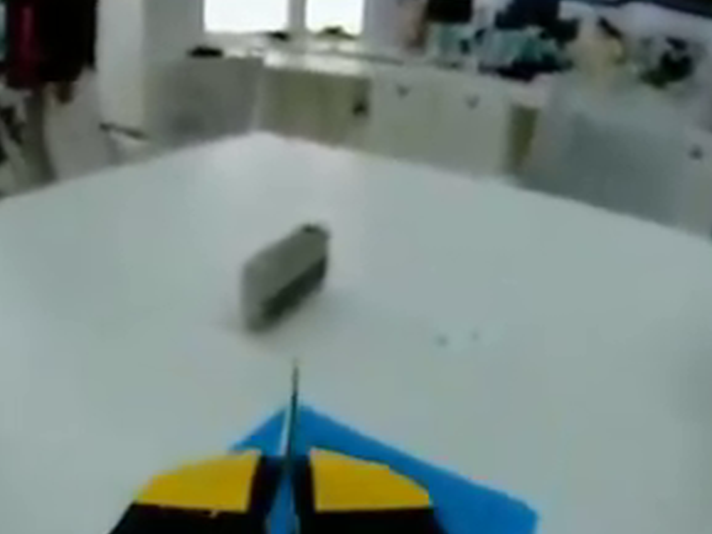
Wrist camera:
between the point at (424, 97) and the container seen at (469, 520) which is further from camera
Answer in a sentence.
The point at (424, 97) is more distant.
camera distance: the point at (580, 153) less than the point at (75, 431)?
nope
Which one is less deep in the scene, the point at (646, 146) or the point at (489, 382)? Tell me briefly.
The point at (489, 382), by the look of it.
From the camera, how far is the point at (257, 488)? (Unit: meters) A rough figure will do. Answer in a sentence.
Its depth is about 0.09 m.
